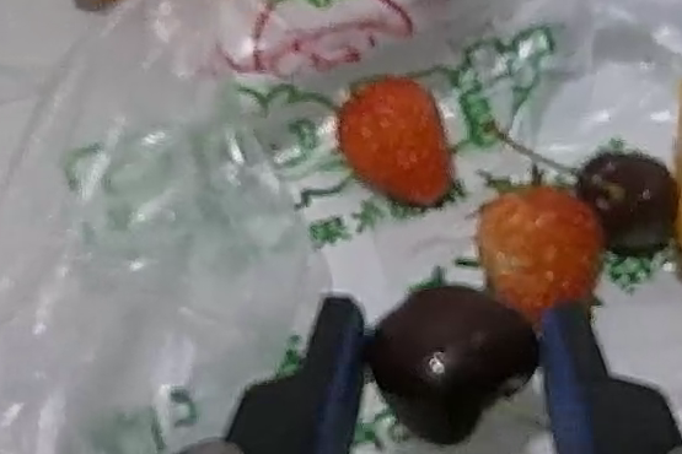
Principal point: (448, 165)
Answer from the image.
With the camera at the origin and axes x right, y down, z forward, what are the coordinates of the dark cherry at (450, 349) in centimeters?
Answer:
(0.0, 3.2, 11.2)
